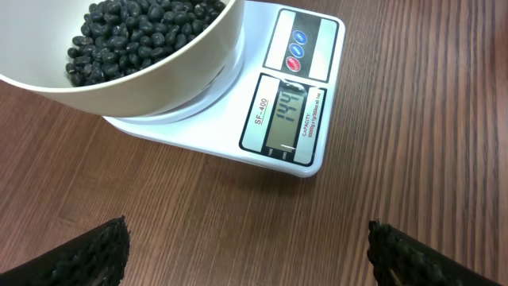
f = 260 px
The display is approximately twenty millimetres in width.
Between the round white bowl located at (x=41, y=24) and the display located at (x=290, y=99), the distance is one hundred ninety-six millimetres.
